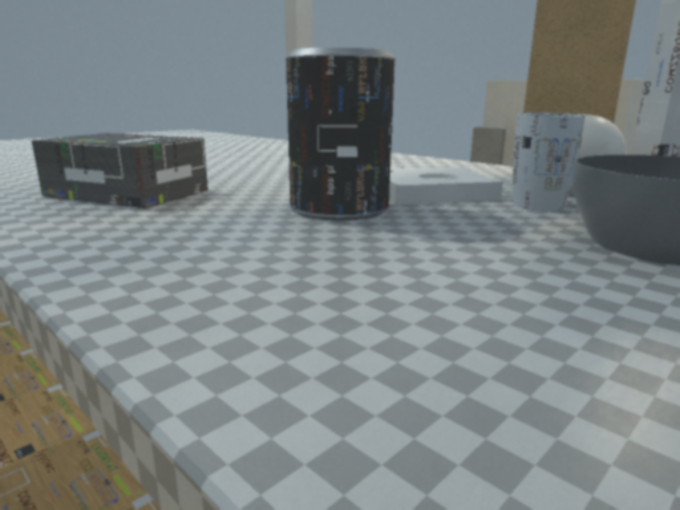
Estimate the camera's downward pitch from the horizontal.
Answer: ~19°
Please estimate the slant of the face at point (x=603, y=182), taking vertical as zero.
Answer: ~6°
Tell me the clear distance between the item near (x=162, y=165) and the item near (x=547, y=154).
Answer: ~254 mm
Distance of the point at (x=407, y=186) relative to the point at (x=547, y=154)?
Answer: ~103 mm
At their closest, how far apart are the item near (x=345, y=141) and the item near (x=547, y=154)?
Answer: ~97 mm
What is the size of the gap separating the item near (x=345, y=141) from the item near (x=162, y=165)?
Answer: ~97 mm
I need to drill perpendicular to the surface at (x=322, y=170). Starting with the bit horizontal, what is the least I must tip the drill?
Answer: ~0°
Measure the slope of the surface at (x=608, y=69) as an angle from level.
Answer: ~90°
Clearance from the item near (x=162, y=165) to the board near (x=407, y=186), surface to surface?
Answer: ~146 mm
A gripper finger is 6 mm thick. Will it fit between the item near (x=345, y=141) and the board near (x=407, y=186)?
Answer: yep
